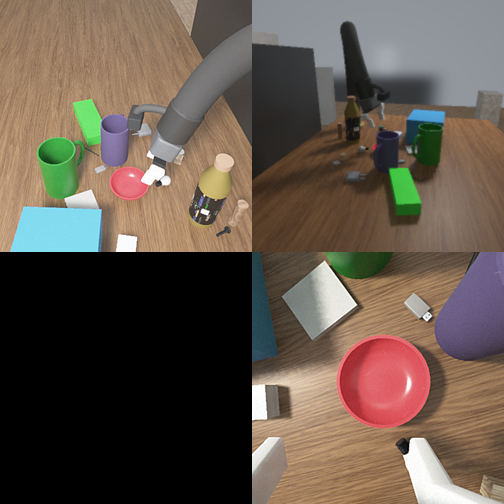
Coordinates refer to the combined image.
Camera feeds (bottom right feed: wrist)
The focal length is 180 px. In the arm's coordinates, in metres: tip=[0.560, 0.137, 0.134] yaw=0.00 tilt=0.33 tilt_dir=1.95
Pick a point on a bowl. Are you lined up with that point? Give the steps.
Bowl: at (383, 381)
Where the gripper would land: (366, 421)
Error right in the picture ~ 0.014 m
Error up in the picture ~ 0.038 m
Picture right, in the arm's axes = (cos(yaw), sin(yaw)) = (cos(0.00), sin(0.00)) = (1.000, 0.000)
Picture up, in the arm's axes = (-sin(yaw), cos(yaw)) = (0.000, 1.000)
Move = error right * picture right + error up * picture up = 0.014 * (1.000, 0.000) + 0.038 * (0.000, 1.000) = (0.014, 0.038) m
Goal = tip + move = (0.560, 0.137) + (0.014, 0.038) = (0.574, 0.175) m
Distance to move = sqrt(0.014**2 + 0.038**2) = 0.040 m
Lined up (within 0.02 m)? 0.040 >= 0.02, so no
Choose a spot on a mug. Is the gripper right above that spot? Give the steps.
Mug: at (493, 307)
Where the gripper would land: (366, 421)
Error right in the picture ~ 0.071 m
Error up in the picture ~ 0.074 m
Picture right, in the arm's axes = (cos(yaw), sin(yaw)) = (cos(0.00), sin(0.00)) = (1.000, 0.000)
Picture up, in the arm's axes = (-sin(yaw), cos(yaw)) = (0.000, 1.000)
Move = error right * picture right + error up * picture up = 0.071 * (1.000, 0.000) + 0.074 * (0.000, 1.000) = (0.071, 0.074) m
Goal = tip + move = (0.560, 0.137) + (0.071, 0.074) = (0.631, 0.211) m
Distance to move = sqrt(0.071**2 + 0.074**2) = 0.103 m
Lined up (within 0.02 m)? 0.103 >= 0.02, so no
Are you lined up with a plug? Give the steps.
Plug: at (418, 307)
Where the gripper would land: (366, 421)
Error right in the picture ~ 0.049 m
Error up in the picture ~ 0.112 m
Picture right, in the arm's axes = (cos(yaw), sin(yaw)) = (cos(0.00), sin(0.00)) = (1.000, 0.000)
Picture up, in the arm's axes = (-sin(yaw), cos(yaw)) = (0.000, 1.000)
Move = error right * picture right + error up * picture up = 0.049 * (1.000, 0.000) + 0.112 * (0.000, 1.000) = (0.049, 0.112) m
Goal = tip + move = (0.560, 0.137) + (0.049, 0.112) = (0.609, 0.249) m
Distance to move = sqrt(0.049**2 + 0.112**2) = 0.122 m
Lined up (within 0.02 m)? 0.122 >= 0.02, so no
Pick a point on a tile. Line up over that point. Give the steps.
Tile: at (319, 302)
Where the gripper would land: (366, 421)
Error right in the picture ~ -0.053 m
Error up in the picture ~ 0.122 m
Picture right, in the arm's axes = (cos(yaw), sin(yaw)) = (cos(0.00), sin(0.00)) = (1.000, 0.000)
Picture up, in the arm's axes = (-sin(yaw), cos(yaw)) = (0.000, 1.000)
Move = error right * picture right + error up * picture up = -0.053 * (1.000, 0.000) + 0.122 * (0.000, 1.000) = (-0.053, 0.122) m
Goal = tip + move = (0.560, 0.137) + (-0.053, 0.122) = (0.507, 0.259) m
Distance to move = sqrt((-0.053)**2 + 0.122**2) = 0.133 m
Lined up to begin with (within 0.02 m)? 0.133 >= 0.02, so no
